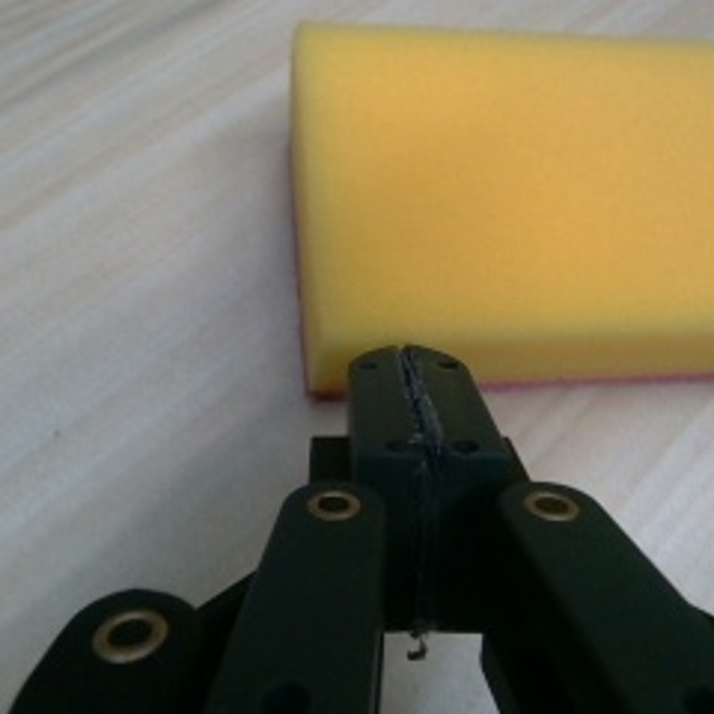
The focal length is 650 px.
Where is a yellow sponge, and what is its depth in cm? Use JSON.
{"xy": [578, 221], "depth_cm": 11.9}
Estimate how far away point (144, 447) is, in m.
0.12
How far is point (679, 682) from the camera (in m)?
0.05
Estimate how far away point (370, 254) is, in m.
0.11
